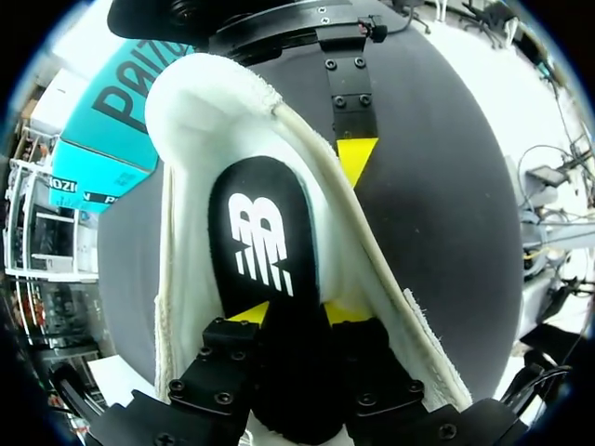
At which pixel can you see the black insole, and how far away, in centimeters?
(264, 241), 10.9 centimeters

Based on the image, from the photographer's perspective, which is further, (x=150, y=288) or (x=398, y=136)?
(x=150, y=288)

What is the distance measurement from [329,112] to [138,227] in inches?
10.70

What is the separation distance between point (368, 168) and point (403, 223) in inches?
1.82

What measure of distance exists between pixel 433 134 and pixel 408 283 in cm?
11.9

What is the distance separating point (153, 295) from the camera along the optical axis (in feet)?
0.605

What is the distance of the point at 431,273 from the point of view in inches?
4.32

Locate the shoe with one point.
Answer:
(195, 122)

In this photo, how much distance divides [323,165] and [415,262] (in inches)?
3.66

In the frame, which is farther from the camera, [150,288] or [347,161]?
[150,288]

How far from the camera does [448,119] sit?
11.4 centimetres

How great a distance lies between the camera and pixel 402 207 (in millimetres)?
121

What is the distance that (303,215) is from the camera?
10.4cm

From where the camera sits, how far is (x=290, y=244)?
0.353 ft

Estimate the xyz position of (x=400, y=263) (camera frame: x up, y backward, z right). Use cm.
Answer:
(-2.4, -11.7, 6.9)

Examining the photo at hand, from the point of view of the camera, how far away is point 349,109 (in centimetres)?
7.8

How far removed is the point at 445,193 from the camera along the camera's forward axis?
112 mm

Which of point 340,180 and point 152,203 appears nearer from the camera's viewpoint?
point 340,180

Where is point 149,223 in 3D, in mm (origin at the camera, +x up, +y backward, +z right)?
(6, -198, -189)
